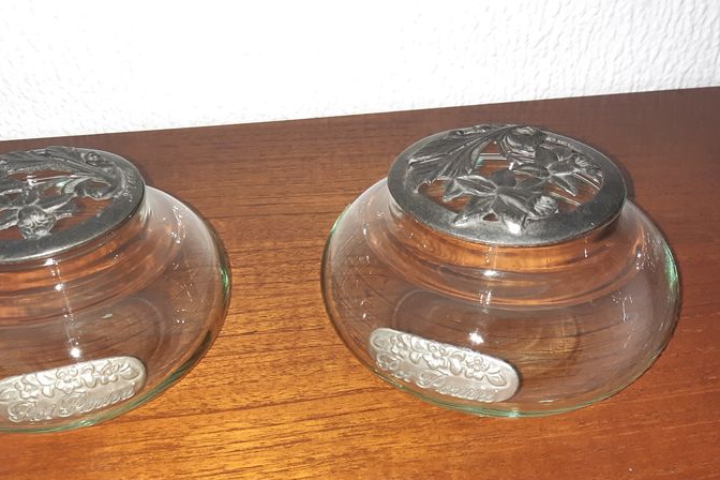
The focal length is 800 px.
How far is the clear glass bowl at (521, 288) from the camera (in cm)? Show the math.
Endpoints: (321, 272), (679, 272)
True size ≈ 11.3 cm
Size in pixels = 679 - 321 = 358 px
Depth = focal length · true size / size in pixels = 800 · 11.3 / 358 = 25.3 cm
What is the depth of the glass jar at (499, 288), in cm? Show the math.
Endpoints: (321, 272), (679, 272)
True size ≈ 11.3 cm
Size in pixels = 679 - 321 = 358 px
Depth = focal length · true size / size in pixels = 800 · 11.3 / 358 = 25.3 cm
